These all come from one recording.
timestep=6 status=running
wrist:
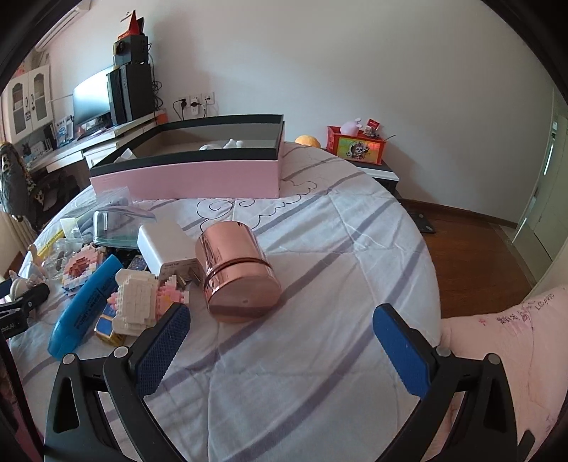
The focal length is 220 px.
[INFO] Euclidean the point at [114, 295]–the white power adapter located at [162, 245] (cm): 5.2
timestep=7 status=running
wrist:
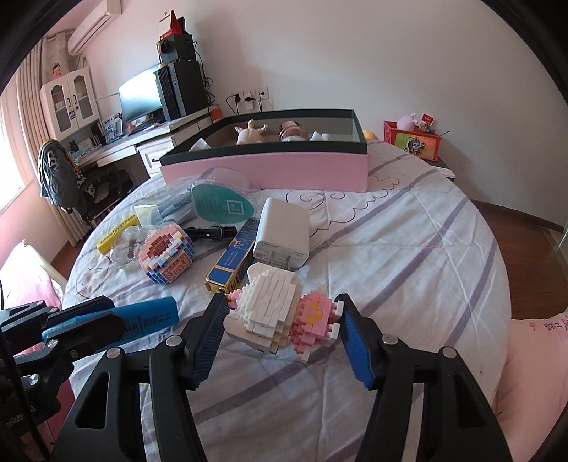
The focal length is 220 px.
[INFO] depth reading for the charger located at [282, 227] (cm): 16.5
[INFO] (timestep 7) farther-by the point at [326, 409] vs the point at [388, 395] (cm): 4.3
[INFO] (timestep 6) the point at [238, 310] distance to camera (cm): 12.4
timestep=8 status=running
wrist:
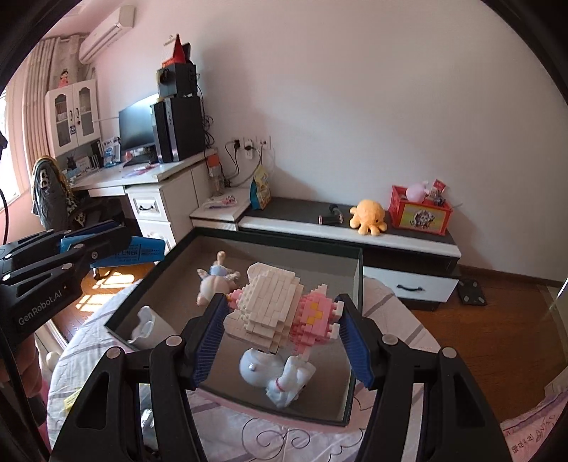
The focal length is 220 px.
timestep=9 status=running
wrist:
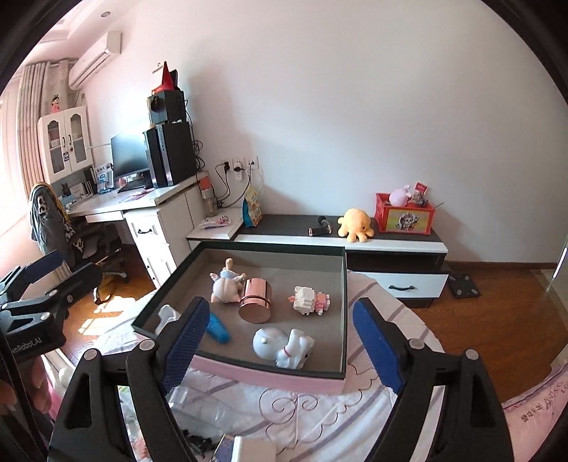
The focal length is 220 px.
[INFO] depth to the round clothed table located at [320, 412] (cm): 18.5
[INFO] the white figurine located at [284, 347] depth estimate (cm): 22.8
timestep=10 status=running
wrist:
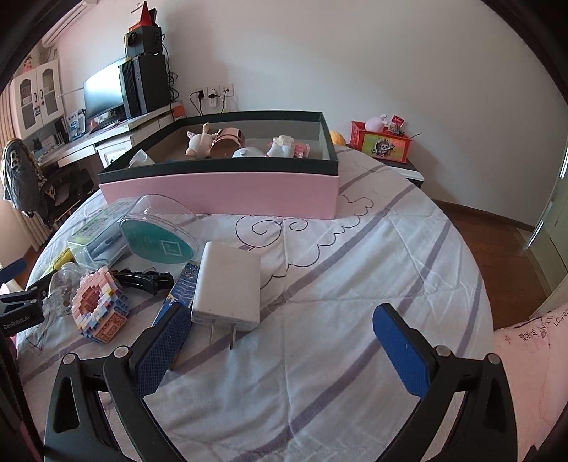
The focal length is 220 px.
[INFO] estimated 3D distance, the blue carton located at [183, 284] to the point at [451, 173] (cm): 184.2
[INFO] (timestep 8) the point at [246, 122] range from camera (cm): 114.8
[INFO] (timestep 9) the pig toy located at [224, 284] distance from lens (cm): 33.0
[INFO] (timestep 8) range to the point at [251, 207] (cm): 124.8
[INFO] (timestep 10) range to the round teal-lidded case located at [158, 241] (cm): 14.8
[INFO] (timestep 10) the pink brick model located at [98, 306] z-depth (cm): 10.8
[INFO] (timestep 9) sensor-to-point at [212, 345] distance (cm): 27.2
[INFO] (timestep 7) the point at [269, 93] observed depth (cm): 115.8
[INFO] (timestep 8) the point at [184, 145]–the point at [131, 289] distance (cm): 100.1
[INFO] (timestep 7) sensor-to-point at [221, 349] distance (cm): 12.2
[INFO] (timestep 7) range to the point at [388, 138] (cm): 107.0
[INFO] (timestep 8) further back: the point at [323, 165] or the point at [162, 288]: point at [323, 165]
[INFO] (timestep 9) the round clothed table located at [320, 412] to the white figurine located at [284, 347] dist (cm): 9.0
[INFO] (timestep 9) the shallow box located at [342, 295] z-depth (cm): 29.5
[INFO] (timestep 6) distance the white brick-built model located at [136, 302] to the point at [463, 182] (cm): 218.4
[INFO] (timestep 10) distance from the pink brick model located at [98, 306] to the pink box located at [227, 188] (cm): 14.9
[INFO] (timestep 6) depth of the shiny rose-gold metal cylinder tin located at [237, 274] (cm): 11.3
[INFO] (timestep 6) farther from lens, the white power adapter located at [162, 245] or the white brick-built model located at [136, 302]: white power adapter
